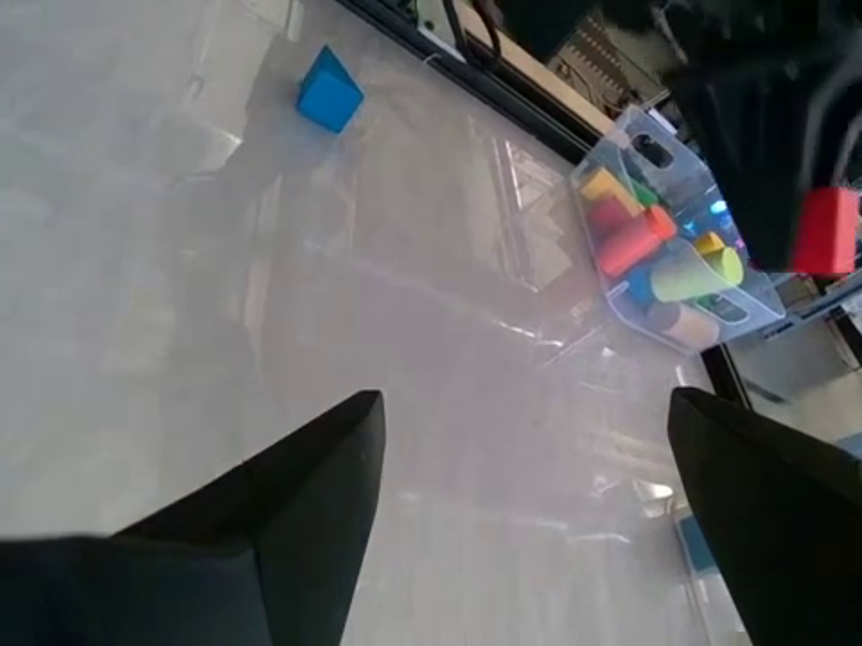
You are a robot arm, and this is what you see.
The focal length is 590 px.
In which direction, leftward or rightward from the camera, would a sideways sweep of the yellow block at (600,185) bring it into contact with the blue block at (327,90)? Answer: Leftward.
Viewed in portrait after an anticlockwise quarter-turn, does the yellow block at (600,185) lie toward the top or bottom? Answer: Top.
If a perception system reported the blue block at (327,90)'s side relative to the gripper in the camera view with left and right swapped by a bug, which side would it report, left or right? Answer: Right.
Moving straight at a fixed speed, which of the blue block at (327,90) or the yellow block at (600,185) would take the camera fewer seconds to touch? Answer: The blue block.
